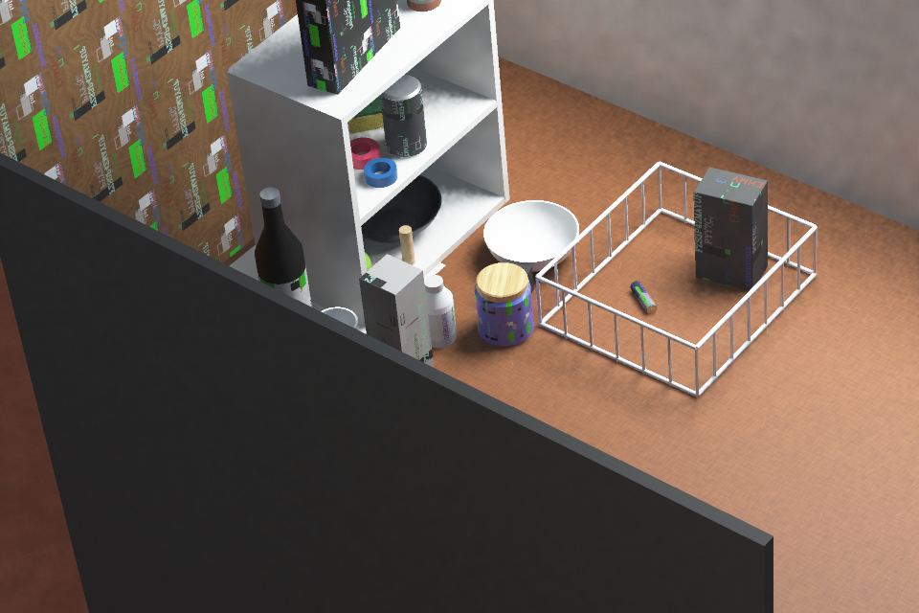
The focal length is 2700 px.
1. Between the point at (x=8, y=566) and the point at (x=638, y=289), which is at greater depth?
I think the point at (x=8, y=566).
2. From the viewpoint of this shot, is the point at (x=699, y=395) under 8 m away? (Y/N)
Y.
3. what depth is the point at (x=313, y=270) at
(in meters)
The point at (x=313, y=270) sits about 4.34 m away.
